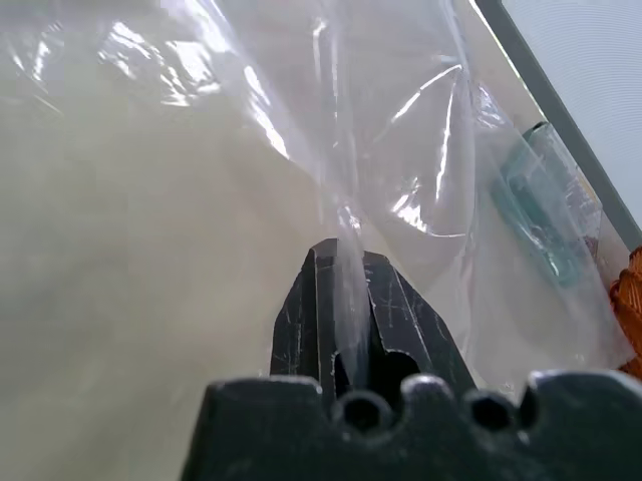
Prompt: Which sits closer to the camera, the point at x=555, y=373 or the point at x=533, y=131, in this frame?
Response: Closer: the point at x=555, y=373

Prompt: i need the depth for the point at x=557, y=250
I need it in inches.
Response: 13.2 inches.

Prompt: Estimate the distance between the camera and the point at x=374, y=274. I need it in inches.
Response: Roughly 3.1 inches from the viewpoint.

